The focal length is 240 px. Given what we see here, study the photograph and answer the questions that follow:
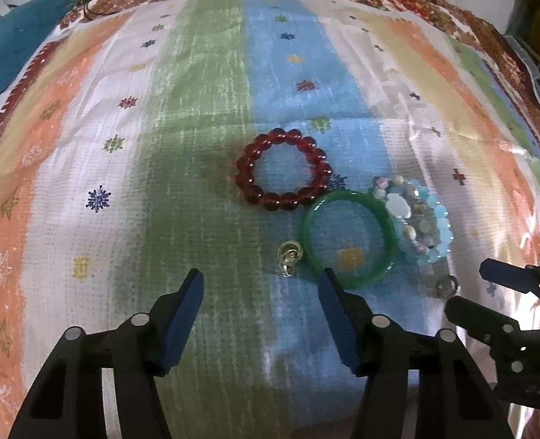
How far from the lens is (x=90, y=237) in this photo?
0.14 meters

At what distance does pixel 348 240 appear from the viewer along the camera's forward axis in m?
0.17

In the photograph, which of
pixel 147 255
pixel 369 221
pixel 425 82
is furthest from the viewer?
pixel 425 82

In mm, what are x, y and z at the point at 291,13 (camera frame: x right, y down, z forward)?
(39, -339, 294)

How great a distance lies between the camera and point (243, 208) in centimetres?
16.9

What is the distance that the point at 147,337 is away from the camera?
0.07 metres

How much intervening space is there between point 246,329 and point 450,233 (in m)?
0.17

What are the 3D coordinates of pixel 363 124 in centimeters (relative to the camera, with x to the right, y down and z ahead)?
(8.8, -8.8, 20.3)

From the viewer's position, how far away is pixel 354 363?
0.220 ft

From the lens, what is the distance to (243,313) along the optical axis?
140 mm

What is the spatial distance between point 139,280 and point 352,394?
0.526 feet

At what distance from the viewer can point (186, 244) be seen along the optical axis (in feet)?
0.50

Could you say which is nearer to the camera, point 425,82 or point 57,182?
point 57,182

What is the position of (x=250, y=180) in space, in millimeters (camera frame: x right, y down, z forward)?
(-14, -28, 174)

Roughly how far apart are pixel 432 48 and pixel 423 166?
397 millimetres

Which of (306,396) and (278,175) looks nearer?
(306,396)

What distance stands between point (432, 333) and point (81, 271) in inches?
10.40

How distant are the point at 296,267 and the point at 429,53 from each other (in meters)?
0.49

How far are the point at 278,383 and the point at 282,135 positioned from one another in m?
0.18

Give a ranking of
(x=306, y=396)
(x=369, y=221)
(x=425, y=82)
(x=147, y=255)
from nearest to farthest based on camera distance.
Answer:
(x=306, y=396), (x=147, y=255), (x=369, y=221), (x=425, y=82)

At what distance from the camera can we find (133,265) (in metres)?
0.14

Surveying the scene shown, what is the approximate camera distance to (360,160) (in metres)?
0.19
